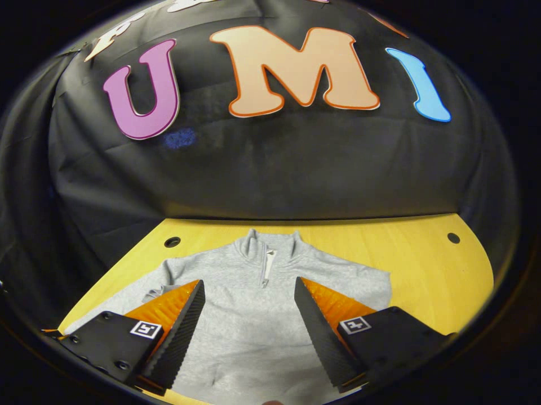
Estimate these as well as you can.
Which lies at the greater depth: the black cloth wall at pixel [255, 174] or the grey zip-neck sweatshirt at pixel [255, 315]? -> The black cloth wall lies farther out.
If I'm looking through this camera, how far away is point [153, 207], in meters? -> That's 0.526 meters.
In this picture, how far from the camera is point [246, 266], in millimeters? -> It's 353 millimeters away.
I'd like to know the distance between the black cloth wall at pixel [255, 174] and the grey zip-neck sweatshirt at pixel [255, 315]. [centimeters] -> Roughly 35.5 centimeters.
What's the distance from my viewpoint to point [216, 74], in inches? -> It's about 11.8 inches away.
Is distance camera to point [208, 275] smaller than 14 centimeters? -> No
